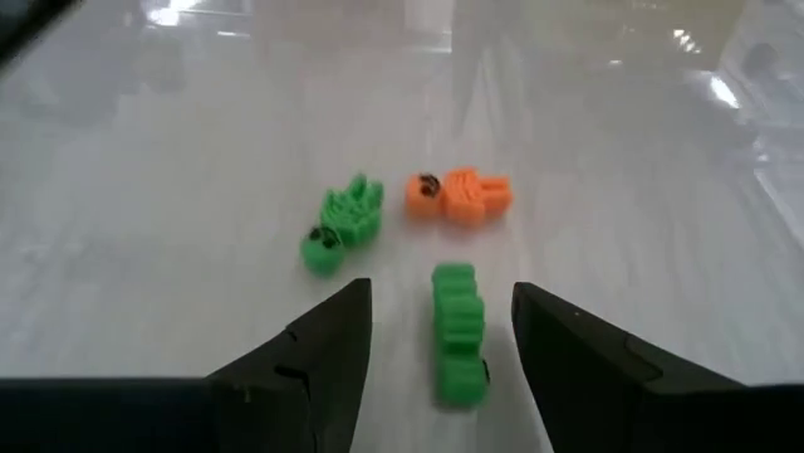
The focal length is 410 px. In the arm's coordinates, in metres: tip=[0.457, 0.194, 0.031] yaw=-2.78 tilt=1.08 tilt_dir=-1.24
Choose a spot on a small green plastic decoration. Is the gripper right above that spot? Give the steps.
Small green plastic decoration: at (461, 371)
Going straight down, the gripper lands at: (442, 301)
Offset right in the picture ~ 0.005 m
Offset up in the picture ~ -0.018 m
Picture right, in the arm's axes = (cos(yaw), sin(yaw)) = (cos(-2.78), sin(-2.78)) = (-0.935, -0.354)
Picture up, in the arm's axes = (-sin(yaw), cos(yaw)) = (0.354, -0.935)
Move = offset right * picture right + offset up * picture up = 0.005 * (-0.935, -0.354) + (-0.018) * (0.354, -0.935) = (-0.011, 0.015) m
New position = tip + move = (0.457, 0.194) + (-0.011, 0.015) = (0.446, 0.209) m
Length of the move = sqrt((-0.011)**2 + 0.015**2) = 0.019 m
Lined up (within 0.02 m)? 0.019 < 0.02, so yes
